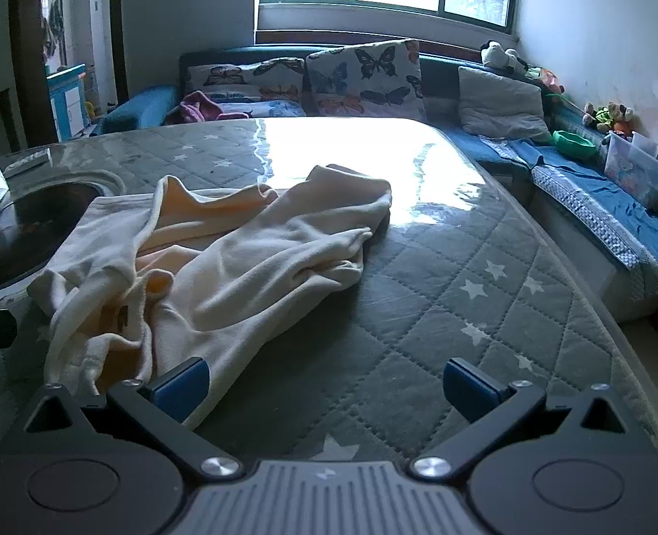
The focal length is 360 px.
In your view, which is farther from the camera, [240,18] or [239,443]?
[240,18]

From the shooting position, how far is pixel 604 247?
1.08m

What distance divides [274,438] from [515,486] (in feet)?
0.51

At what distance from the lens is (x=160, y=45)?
5.363ft

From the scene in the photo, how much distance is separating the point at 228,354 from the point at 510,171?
1634 mm

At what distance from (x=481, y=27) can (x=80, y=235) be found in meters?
3.17

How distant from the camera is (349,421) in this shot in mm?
189

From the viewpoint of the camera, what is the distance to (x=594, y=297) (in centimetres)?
28.3

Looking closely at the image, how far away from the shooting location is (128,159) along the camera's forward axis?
0.47 metres

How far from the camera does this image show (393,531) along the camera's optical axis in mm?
43

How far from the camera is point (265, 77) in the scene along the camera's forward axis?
1660mm

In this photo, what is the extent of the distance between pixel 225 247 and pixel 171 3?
2.08 m

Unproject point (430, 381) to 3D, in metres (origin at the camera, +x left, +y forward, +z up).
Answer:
(-0.063, 0.212, -0.070)

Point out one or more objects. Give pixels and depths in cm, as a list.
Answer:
- garment (228, 267): 25.1 cm

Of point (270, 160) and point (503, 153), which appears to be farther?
point (503, 153)

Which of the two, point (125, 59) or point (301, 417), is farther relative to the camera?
point (125, 59)

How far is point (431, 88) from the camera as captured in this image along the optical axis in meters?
1.87

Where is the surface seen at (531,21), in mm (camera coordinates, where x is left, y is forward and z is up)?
(-1619, 2074, 1978)
